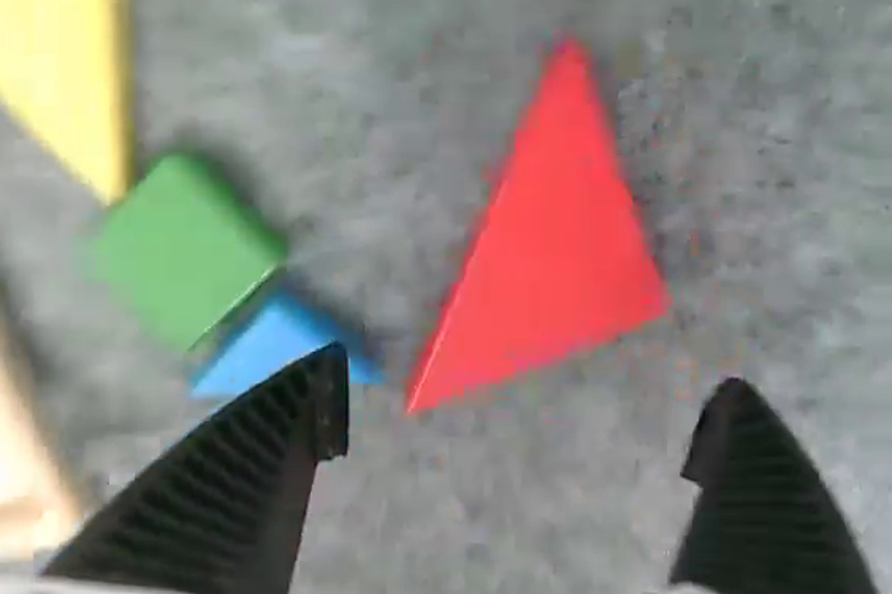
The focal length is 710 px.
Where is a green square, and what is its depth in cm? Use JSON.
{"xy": [182, 249], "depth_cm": 16.7}
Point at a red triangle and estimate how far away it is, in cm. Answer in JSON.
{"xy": [556, 249], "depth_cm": 16.9}
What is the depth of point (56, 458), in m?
0.192
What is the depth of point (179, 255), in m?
0.167
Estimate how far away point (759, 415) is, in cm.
10.5
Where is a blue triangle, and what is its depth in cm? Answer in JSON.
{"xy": [278, 350], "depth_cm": 17.4}
